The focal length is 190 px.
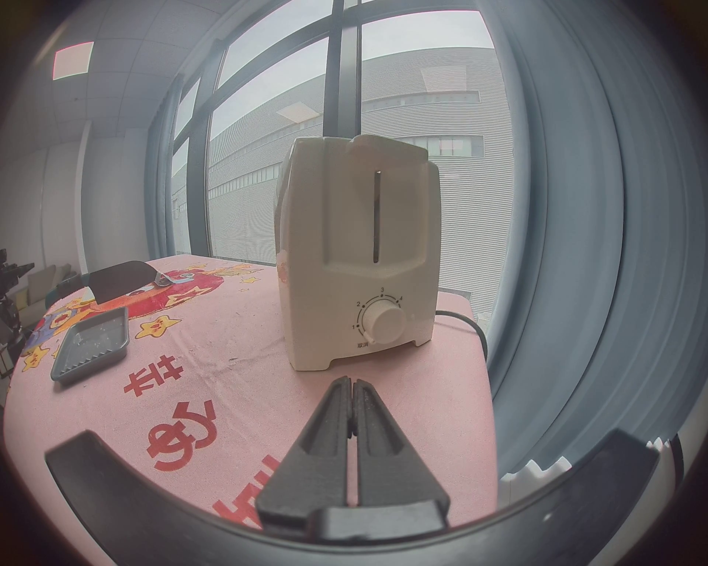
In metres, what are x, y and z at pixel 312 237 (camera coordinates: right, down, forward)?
(-0.023, -0.026, 0.110)

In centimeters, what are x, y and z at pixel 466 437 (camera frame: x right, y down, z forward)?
(6.4, 8.7, 8.0)

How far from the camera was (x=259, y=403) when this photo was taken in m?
0.103

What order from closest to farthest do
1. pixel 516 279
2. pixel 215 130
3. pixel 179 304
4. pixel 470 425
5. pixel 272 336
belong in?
1. pixel 470 425
2. pixel 272 336
3. pixel 179 304
4. pixel 516 279
5. pixel 215 130

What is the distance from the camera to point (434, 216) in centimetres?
13.9

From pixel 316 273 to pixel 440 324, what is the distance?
16.2 centimetres

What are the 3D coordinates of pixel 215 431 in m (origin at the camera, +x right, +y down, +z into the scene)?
(-0.078, 0.086, 0.078)

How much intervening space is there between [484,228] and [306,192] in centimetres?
62.5

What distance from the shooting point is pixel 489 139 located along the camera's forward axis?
43.5 centimetres

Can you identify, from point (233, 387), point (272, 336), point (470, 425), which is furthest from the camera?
point (272, 336)

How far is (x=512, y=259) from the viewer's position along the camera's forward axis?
363 millimetres

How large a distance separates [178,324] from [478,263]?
2.441 feet

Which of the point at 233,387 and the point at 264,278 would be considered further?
the point at 264,278

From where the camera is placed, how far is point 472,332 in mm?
188

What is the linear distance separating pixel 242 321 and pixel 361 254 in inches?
6.90

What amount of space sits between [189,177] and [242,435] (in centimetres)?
194.6

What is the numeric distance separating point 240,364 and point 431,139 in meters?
0.762

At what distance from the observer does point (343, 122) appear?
0.573 m

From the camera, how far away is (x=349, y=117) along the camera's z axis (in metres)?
0.583

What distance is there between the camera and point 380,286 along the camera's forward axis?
0.131 metres

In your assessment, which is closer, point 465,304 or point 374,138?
point 374,138

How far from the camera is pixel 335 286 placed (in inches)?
4.77
